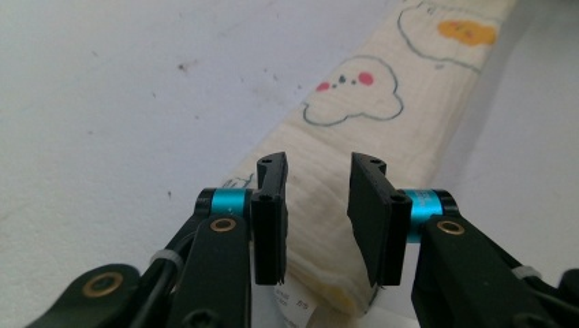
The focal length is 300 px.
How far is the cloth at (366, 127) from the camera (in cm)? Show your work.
True size ≈ 7.1 cm
Edges: (308, 98), (437, 162)
Size in pixels = sqrt((437 - 308)^2 + (162 - 98)^2) = 144 px
Depth = focal length * true size / size in pixels = 300 * 7.1 / 144 = 14.8 cm
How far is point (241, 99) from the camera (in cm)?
17.4
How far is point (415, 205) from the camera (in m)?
0.077
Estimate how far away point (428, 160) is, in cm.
13.2
